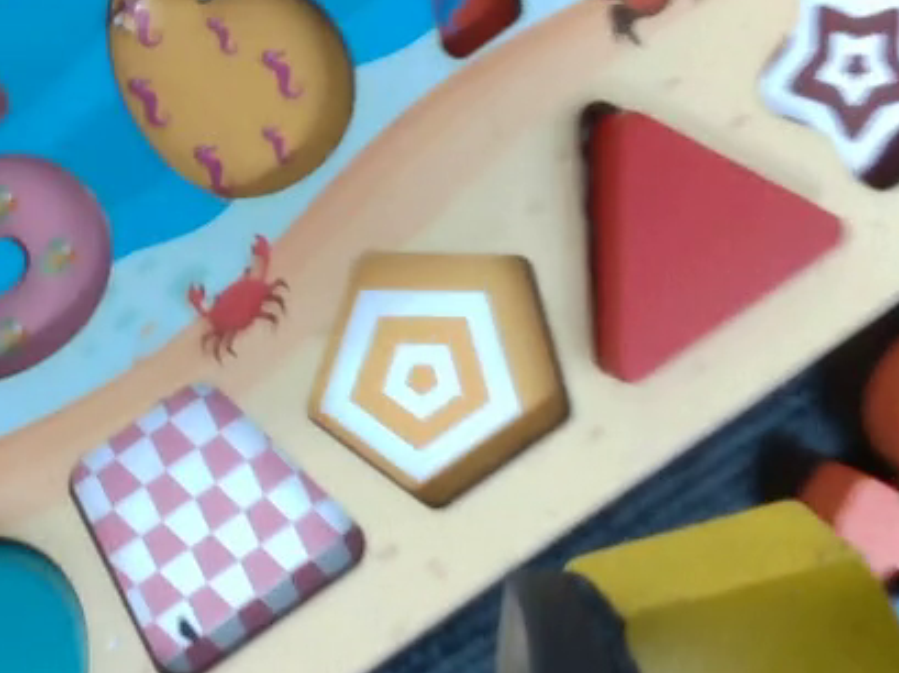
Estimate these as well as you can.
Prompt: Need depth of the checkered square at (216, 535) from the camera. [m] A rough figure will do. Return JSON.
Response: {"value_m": 0.19}

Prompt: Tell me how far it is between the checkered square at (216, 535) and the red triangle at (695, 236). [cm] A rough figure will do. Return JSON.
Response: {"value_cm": 8}

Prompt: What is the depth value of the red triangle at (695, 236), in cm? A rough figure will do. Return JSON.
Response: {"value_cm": 18}

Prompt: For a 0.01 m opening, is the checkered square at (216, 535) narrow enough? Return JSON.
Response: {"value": false}

